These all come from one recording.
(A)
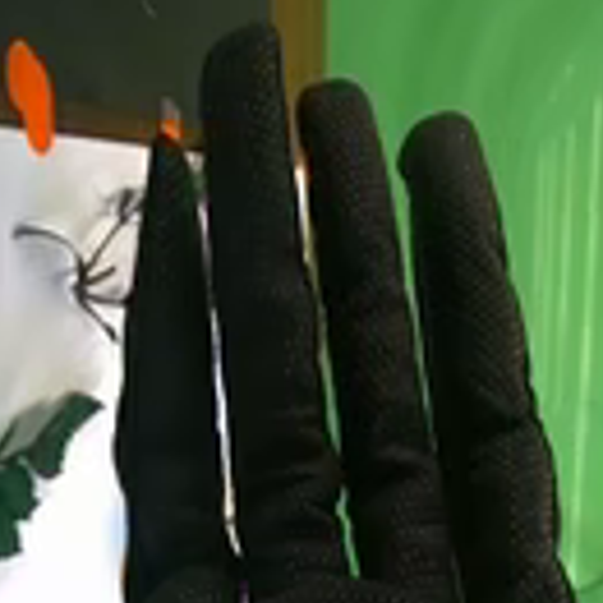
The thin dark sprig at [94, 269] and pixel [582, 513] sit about 130 cm from each other.
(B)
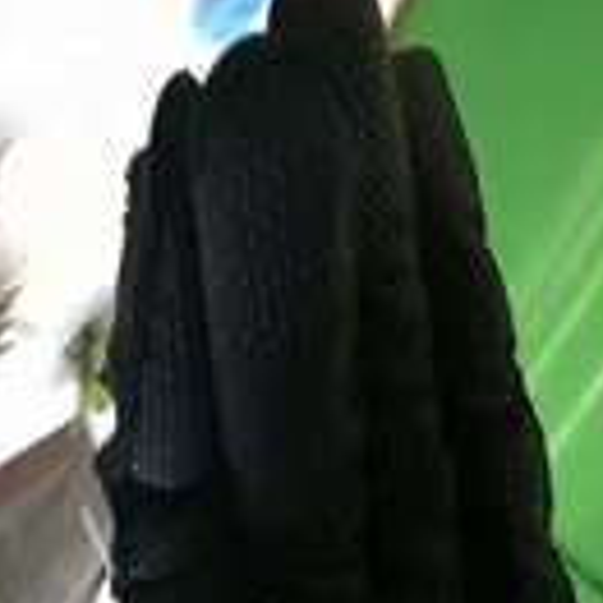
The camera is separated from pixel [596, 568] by 125 cm.
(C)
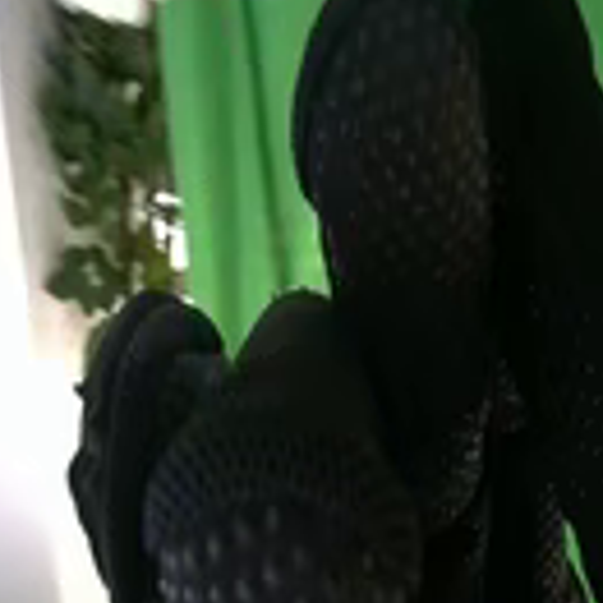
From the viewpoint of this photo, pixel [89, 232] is 305 cm away.
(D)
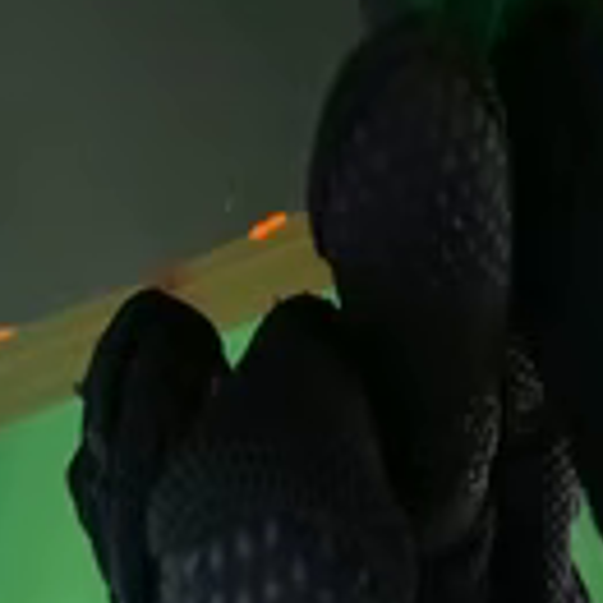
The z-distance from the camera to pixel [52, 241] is 25 cm.
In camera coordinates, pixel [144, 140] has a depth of 22 cm.
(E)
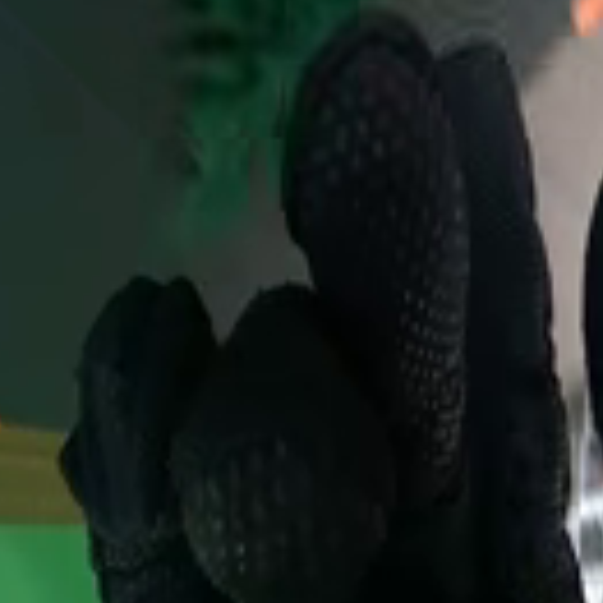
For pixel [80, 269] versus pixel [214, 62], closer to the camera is pixel [214, 62].
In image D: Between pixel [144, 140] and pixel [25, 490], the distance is 120 cm.
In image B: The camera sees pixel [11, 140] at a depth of 20 cm.
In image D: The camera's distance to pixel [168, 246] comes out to 29 cm.
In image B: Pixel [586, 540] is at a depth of 126 cm.
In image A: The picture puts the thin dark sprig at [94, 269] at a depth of 22 cm.
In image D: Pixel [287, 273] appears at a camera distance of 37 cm.
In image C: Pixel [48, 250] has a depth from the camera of 294 cm.
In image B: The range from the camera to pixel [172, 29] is 24 cm.
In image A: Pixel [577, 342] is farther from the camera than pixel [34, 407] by 98 cm.
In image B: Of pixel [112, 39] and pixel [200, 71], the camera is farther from pixel [200, 71].
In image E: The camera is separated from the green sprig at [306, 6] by 17 cm.
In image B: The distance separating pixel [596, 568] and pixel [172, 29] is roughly 138 cm.
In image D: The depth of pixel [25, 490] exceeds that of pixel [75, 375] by 86 cm.
